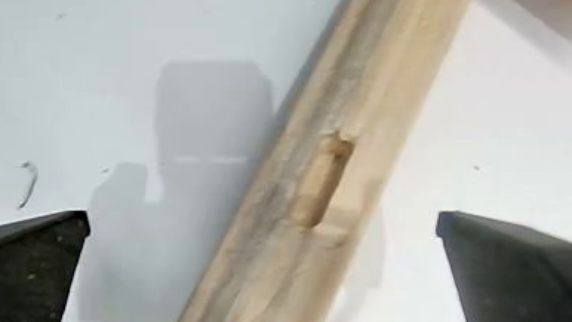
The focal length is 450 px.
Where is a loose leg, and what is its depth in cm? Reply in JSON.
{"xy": [303, 245], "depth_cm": 12.8}
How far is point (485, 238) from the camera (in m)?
0.083
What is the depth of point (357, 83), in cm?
13.9
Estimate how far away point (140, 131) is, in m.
0.171
